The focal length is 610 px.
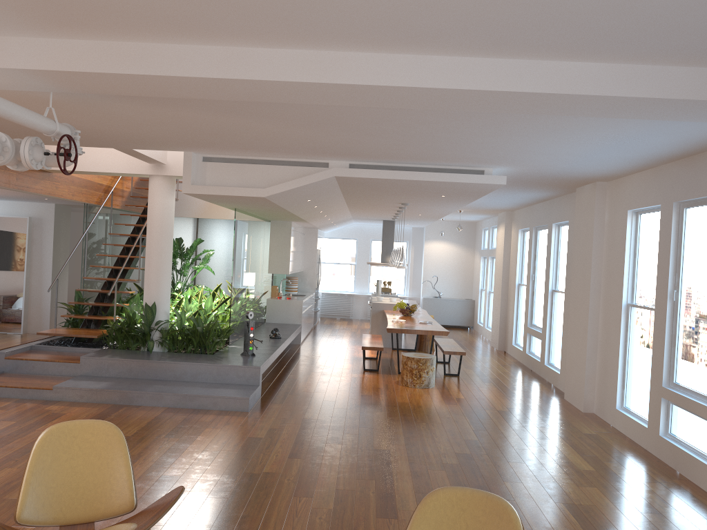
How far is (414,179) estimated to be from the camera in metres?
6.44

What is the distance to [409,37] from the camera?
305cm

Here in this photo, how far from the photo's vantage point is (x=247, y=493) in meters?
4.29

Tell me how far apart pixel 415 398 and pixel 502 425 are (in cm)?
131

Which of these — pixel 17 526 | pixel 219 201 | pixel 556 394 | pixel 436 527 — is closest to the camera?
pixel 436 527

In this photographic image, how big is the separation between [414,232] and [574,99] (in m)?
12.9

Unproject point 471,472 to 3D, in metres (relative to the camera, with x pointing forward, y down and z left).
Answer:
(4.94, 1.67, -0.95)

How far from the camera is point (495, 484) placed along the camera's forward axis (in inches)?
185

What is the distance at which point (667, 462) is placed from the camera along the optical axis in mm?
5414

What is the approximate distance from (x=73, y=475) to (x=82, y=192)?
21.5 ft

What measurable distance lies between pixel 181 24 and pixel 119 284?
6591 millimetres

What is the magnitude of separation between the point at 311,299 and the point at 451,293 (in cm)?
436

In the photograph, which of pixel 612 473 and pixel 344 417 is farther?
pixel 344 417

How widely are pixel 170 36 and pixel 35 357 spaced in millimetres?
5316

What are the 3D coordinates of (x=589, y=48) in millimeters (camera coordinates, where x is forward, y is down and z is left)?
(3070, -1085, -1186)

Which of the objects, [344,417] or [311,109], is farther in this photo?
[344,417]

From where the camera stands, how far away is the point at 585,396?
7172 millimetres

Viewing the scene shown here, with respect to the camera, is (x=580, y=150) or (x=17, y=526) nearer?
(x=17, y=526)

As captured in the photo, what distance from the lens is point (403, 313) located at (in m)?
10.5

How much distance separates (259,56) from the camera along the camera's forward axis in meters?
3.32

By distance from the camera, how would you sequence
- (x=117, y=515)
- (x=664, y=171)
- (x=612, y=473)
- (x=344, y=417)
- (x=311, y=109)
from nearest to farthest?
(x=117, y=515), (x=311, y=109), (x=612, y=473), (x=664, y=171), (x=344, y=417)

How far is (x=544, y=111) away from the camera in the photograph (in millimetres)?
3685

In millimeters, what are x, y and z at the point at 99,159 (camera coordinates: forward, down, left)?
(7644, -1323, 3176)
